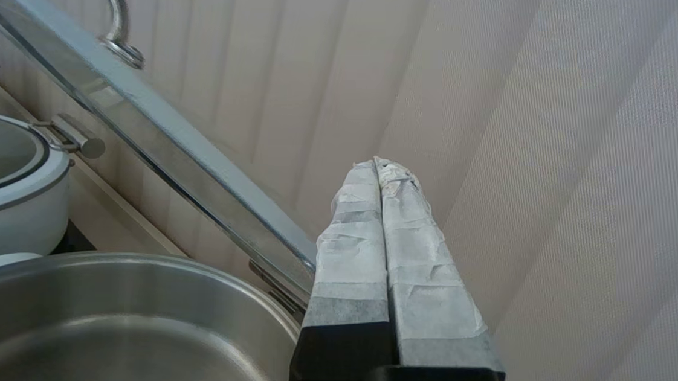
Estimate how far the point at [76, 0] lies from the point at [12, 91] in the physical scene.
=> My estimate is 0.445 metres.
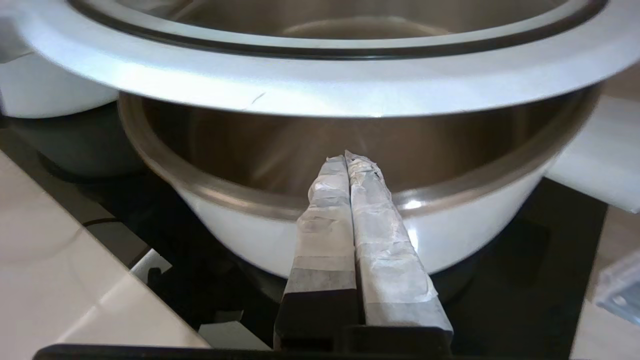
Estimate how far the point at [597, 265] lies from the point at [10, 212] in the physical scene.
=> My estimate is 0.504 metres.
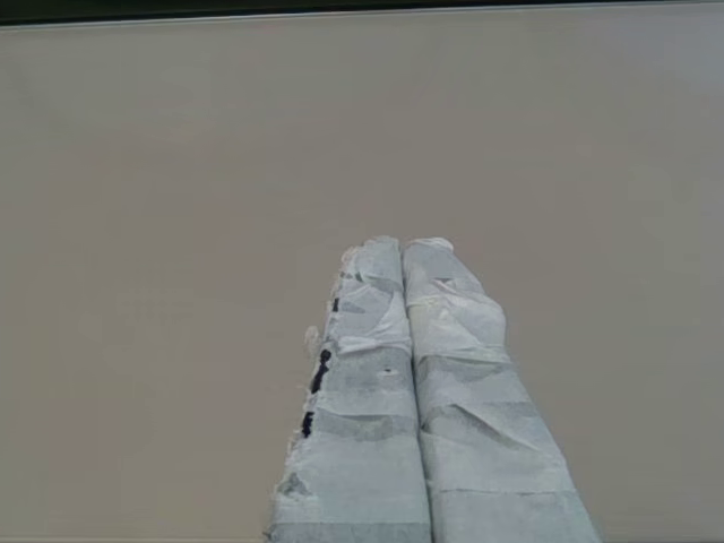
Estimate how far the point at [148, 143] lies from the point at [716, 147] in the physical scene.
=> My estimate is 0.253 metres.
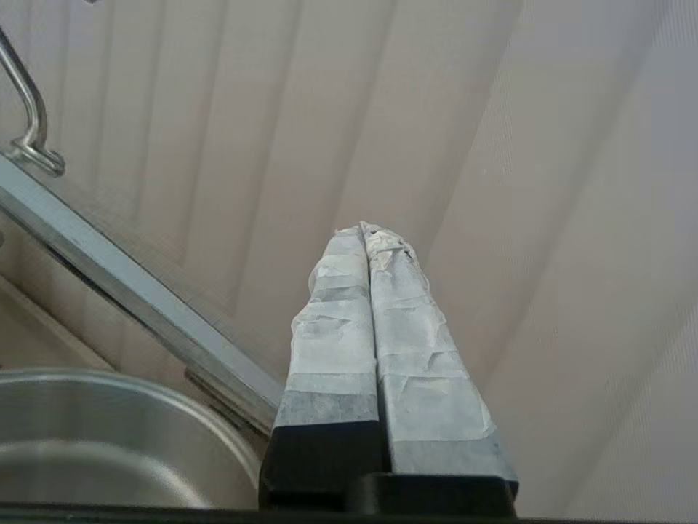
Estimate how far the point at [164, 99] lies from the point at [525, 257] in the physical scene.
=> My estimate is 0.336 metres.
